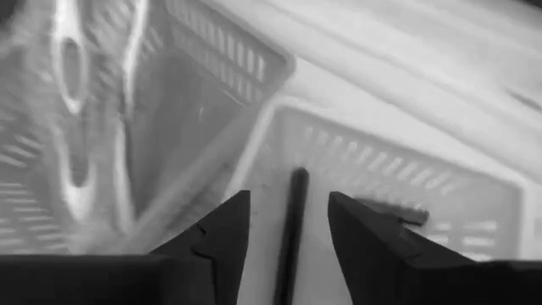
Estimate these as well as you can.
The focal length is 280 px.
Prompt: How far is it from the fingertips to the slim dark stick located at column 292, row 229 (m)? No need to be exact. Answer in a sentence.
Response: The slim dark stick located at column 292, row 229 is 0.04 m away.

